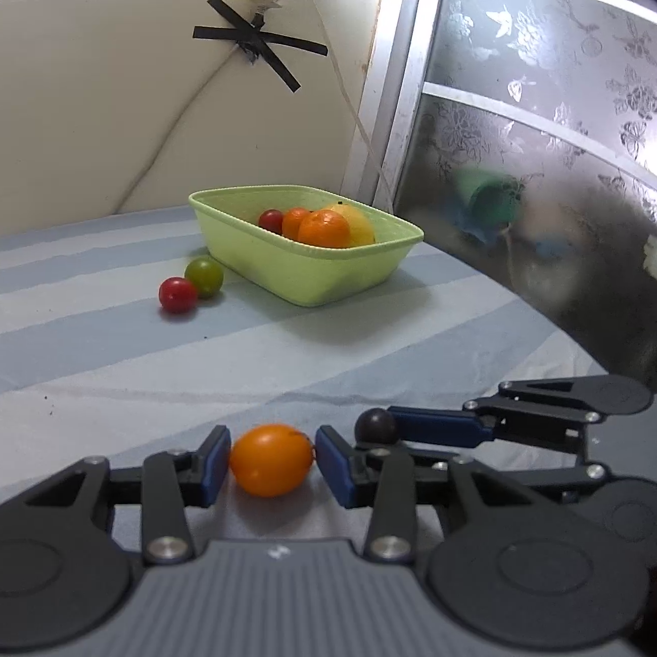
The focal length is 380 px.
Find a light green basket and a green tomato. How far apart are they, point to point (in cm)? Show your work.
Light green basket: pixel (304, 274), depth ≈ 25.2 cm
Green tomato: pixel (203, 272), depth ≈ 25.6 cm
Offset across the image ≈ 7.0 cm
Depth offset = 25.6 - 25.2 = 0.4 cm
Total distance = √(offset across the image² + depth offset²) = √(7.0² + 0.4²) = 7.0 cm
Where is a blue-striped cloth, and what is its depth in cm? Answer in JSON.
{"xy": [17, 357], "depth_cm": 18.7}
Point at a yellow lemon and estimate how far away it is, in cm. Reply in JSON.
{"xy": [360, 222], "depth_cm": 30.3}
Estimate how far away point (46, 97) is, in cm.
29.8
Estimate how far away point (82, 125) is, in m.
0.347
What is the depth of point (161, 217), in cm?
42.9
